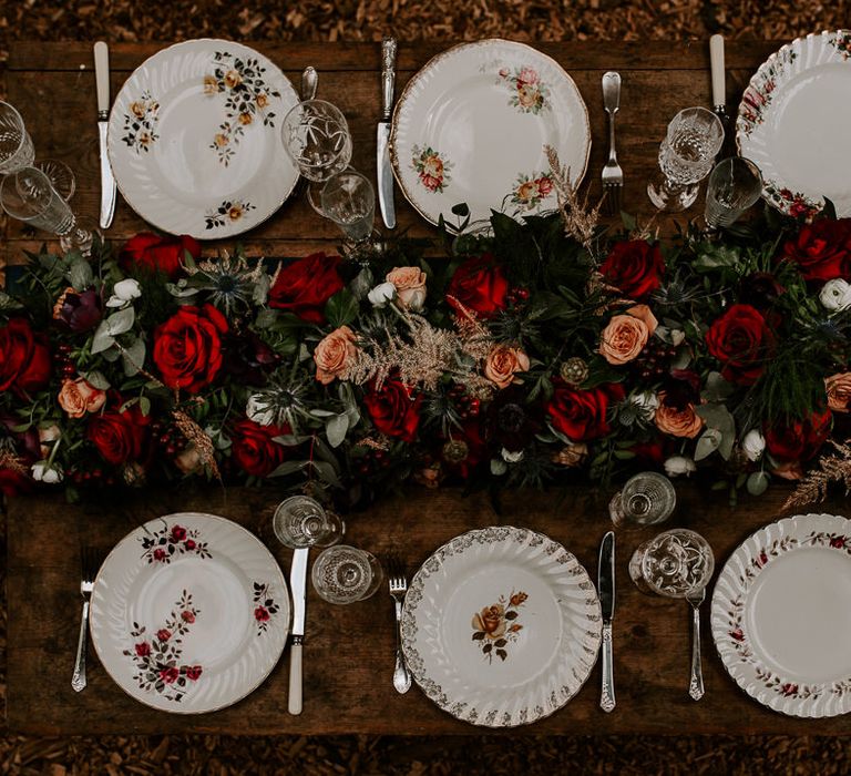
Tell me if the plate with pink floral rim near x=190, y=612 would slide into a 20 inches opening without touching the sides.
yes
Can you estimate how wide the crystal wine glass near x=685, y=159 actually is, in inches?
Roughly 2.7 inches.
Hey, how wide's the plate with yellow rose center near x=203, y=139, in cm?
About 25.6 centimetres.
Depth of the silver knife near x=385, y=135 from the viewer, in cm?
I'd estimate 142.6 centimetres.
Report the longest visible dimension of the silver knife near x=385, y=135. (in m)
Estimated 0.239 metres.
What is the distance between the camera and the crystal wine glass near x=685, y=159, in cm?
Around 135.8 centimetres.
